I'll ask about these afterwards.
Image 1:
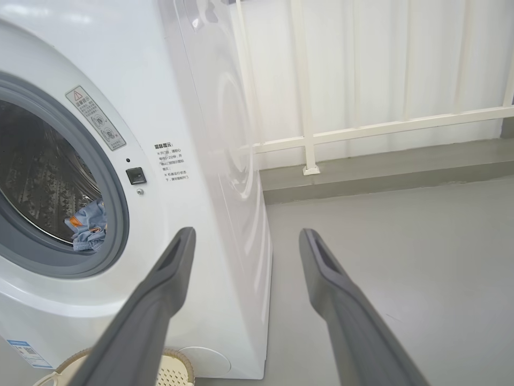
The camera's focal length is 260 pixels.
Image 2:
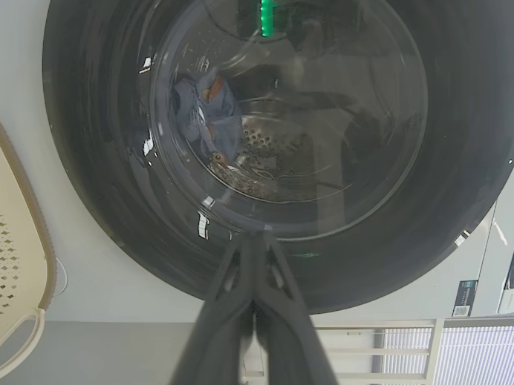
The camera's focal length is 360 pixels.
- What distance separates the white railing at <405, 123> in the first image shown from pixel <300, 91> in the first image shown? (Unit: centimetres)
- About 46.8 centimeters.
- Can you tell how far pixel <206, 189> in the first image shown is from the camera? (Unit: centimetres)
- About 32.3 centimeters.
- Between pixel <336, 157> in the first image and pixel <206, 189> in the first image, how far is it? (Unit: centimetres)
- About 113.2 centimeters.
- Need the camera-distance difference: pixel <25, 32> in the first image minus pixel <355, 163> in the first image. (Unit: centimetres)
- About -102.0 centimeters.
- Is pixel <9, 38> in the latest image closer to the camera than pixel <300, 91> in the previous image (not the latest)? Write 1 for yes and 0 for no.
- 1
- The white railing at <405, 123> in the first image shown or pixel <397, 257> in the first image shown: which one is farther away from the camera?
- The white railing at <405, 123> in the first image shown.
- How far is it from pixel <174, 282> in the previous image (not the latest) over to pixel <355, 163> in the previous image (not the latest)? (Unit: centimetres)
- About 130.5 centimeters.
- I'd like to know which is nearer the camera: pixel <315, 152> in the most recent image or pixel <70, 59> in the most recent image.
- Pixel <70, 59> in the most recent image.
